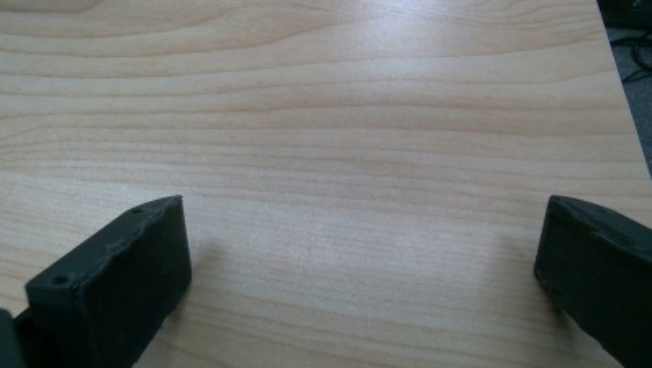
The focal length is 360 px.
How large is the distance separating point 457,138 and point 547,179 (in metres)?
0.029

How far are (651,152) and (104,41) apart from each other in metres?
1.278

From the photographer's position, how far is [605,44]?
0.434 ft

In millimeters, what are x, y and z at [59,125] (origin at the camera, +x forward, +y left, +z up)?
(119, 88, 20)

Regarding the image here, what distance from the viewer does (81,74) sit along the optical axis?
129mm

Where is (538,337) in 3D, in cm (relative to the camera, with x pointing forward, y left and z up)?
(8.7, -5.3, -3.8)

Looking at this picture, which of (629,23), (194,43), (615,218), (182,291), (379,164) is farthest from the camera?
(629,23)

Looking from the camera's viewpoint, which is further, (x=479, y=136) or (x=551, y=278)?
(x=479, y=136)

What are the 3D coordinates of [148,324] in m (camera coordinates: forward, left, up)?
(0.069, 0.034, -0.027)

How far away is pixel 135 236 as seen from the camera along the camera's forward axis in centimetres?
6.5

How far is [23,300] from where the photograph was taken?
93 mm

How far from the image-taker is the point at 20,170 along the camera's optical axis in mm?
111

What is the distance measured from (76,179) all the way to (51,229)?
1.7 centimetres

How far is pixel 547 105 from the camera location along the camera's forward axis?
0.393ft

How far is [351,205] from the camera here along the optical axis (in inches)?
4.11

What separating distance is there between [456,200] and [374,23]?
0.257 ft

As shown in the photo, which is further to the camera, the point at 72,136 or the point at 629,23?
the point at 629,23

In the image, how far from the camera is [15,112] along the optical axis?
4.80 inches

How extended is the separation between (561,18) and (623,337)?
0.420 ft

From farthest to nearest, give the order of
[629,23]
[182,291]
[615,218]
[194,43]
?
[629,23] → [194,43] → [182,291] → [615,218]

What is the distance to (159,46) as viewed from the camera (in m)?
0.135

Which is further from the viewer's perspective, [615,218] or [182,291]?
[182,291]

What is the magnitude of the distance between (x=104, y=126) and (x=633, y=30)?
161.0 cm
